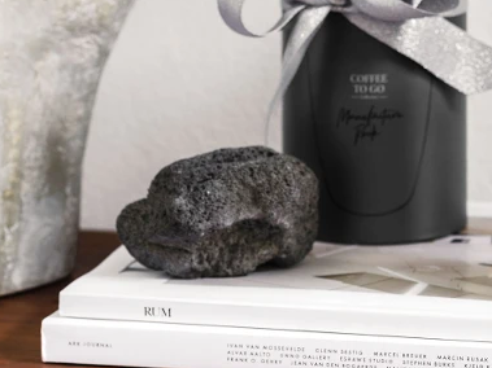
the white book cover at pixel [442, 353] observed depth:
37.4 inches
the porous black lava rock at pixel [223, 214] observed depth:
38.9 inches
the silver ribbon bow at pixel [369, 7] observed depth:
40.8 inches
